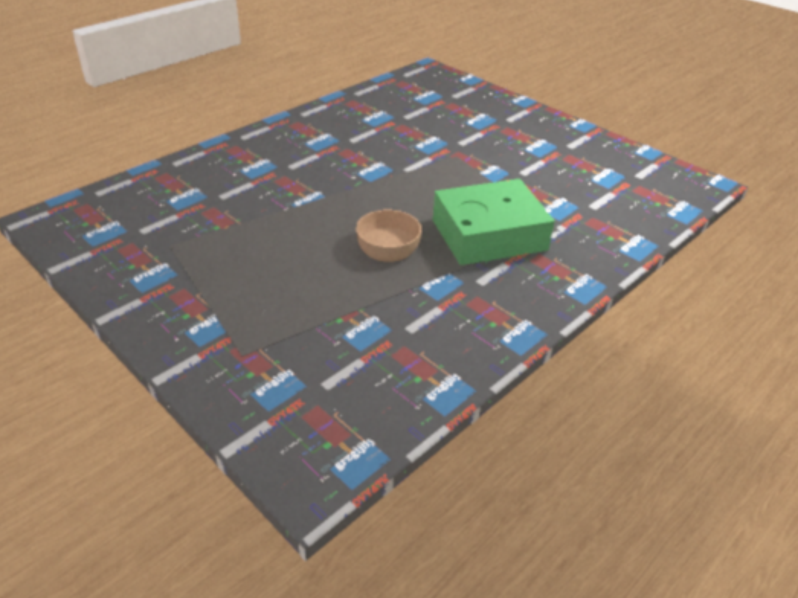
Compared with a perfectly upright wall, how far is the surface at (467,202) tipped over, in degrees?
85 degrees

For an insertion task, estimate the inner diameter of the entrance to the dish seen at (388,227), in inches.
4.0in

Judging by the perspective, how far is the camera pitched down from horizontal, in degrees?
41 degrees

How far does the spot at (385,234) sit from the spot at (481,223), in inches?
6.6in

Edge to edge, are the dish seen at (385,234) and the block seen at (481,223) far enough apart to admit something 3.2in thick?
nope

